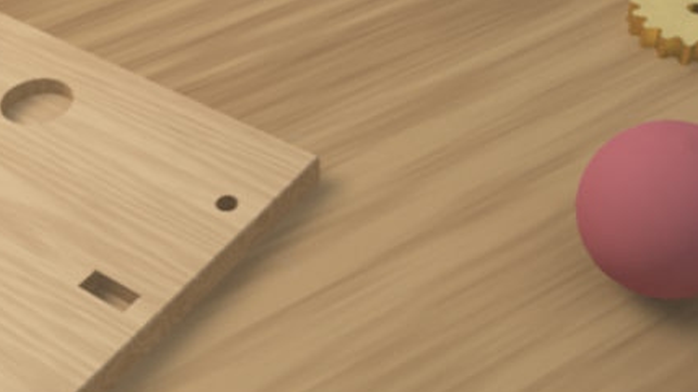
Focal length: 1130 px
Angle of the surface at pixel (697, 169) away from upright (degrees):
68
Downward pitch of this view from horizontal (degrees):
44
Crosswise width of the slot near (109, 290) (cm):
0.7
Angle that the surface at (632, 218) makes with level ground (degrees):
62
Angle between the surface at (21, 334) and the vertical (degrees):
90
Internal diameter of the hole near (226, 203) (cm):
0.6
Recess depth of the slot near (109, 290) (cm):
0.7
